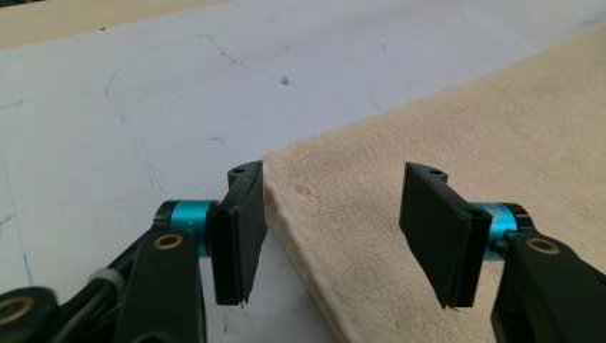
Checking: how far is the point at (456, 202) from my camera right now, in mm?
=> approx. 77 mm
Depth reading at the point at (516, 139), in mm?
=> approx. 189 mm
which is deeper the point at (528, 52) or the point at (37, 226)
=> the point at (528, 52)
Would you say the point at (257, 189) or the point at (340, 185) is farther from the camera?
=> the point at (340, 185)
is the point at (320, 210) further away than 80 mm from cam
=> yes
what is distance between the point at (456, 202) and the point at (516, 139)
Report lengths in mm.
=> approx. 148 mm
